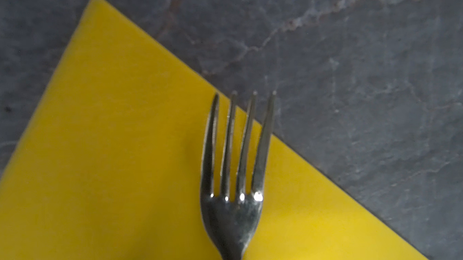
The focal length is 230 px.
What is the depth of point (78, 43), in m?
0.061
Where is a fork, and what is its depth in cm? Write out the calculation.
Pixel: (230, 217)
Opposite edges: (202, 220), (256, 227)
Apparent span = sqrt((256 - 202)^2 + (227 - 220)^2) = 54 px
Actual span ≈ 2.0 cm
Distance = focal length * actual span / apparent span = 230 * 2.0 / 54 = 8.5 cm
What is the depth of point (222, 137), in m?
0.078
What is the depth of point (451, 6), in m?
0.085
